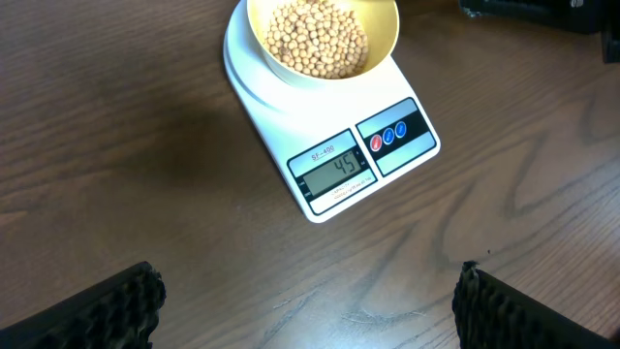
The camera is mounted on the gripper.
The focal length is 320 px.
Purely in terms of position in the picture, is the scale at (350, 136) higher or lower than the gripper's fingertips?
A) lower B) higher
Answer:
B
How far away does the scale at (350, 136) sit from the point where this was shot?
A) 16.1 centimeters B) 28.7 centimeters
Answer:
B
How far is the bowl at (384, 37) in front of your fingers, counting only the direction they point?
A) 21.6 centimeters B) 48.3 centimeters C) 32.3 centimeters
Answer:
A
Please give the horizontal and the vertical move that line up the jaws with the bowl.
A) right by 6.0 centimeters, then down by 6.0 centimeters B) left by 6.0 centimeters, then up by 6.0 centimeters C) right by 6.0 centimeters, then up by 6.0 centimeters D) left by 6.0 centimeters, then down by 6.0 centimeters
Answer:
C
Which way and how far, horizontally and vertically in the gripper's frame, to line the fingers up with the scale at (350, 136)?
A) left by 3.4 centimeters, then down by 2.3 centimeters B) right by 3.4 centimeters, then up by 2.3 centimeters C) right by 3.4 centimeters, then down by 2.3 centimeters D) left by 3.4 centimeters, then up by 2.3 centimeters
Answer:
C
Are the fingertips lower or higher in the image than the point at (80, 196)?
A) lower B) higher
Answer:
A
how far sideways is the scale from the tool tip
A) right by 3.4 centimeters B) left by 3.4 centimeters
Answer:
A
